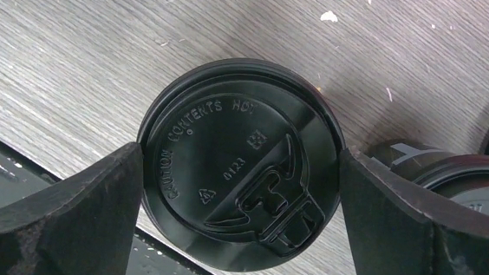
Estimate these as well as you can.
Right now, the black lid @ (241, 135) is 1cm from the gripper tips.
